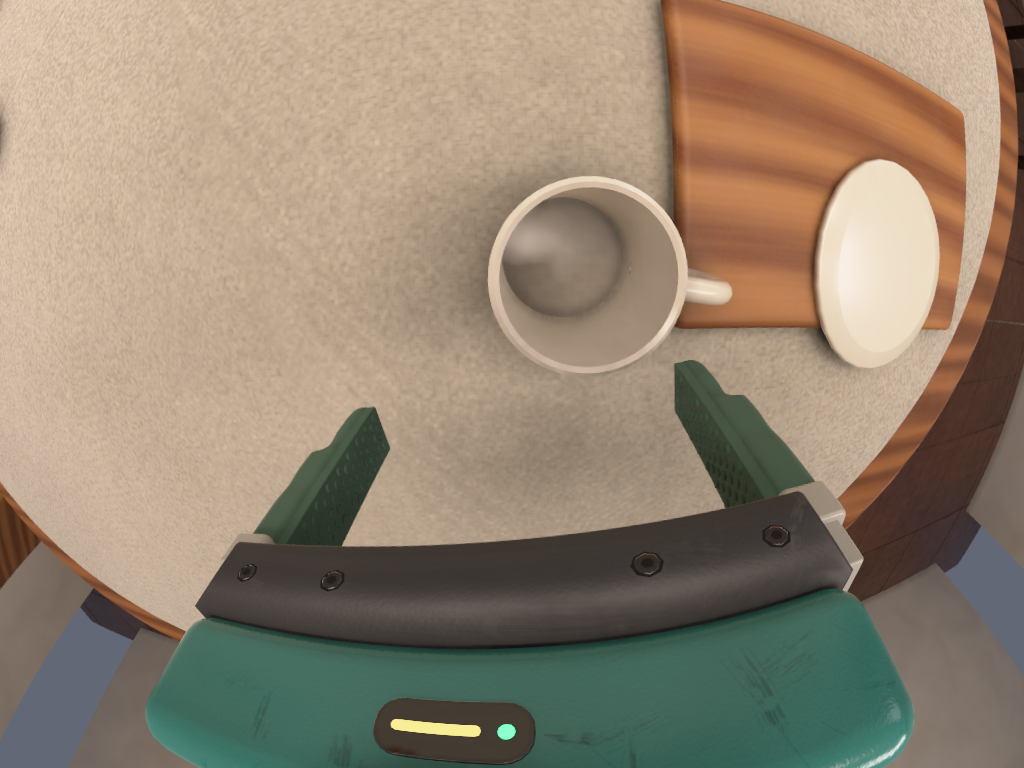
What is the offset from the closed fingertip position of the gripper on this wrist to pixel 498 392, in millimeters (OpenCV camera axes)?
(-12, -4, 95)

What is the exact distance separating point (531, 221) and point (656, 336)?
91mm

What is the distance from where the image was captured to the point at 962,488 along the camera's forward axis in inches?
57.90

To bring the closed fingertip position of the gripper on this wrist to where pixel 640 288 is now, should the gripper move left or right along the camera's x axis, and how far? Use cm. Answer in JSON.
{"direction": "right", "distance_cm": 5.6}

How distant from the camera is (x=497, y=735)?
0.113 feet

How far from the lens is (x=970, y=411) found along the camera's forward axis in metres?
1.233

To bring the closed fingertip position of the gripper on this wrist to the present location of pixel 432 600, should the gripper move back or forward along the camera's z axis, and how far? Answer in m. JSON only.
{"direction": "back", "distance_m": 0.097}

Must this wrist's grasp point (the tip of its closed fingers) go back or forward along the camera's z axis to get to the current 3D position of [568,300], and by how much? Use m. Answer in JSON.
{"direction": "forward", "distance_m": 0.068}

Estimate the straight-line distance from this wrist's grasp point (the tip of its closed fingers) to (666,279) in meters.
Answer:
0.078

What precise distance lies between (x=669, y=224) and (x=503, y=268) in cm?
9.6

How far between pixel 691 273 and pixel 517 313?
9.1 centimetres

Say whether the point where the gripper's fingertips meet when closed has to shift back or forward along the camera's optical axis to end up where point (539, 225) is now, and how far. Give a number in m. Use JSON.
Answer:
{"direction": "forward", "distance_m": 0.052}

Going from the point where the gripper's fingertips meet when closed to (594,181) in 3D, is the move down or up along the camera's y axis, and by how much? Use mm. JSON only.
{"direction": "up", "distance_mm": 79}

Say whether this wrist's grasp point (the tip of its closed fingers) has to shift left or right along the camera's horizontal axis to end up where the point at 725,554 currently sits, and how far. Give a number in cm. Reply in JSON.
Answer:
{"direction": "right", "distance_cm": 2.7}

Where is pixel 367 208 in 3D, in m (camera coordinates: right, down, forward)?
(-0.077, -0.093, 0.202)

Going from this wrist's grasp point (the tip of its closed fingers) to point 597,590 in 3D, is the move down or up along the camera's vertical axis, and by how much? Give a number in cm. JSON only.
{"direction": "down", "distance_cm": 1.9}

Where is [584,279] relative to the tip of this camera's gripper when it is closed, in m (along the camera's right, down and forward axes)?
(0.034, -0.064, 0.064)

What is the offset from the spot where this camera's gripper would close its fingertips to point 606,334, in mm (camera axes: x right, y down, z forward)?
(39, -32, 35)

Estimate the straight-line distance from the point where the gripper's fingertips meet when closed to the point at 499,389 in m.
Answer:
0.095

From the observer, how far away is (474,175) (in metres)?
0.198
